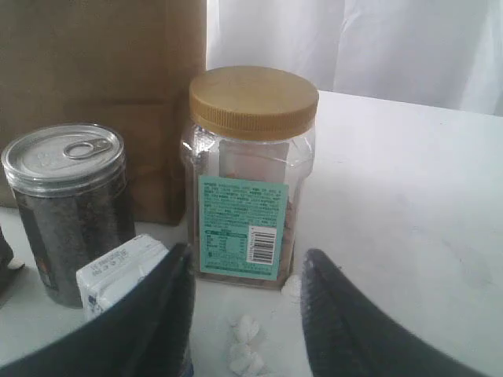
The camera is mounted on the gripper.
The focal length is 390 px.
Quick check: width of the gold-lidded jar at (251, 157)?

~0.084 metres.

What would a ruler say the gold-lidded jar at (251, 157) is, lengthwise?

~0.178 metres.

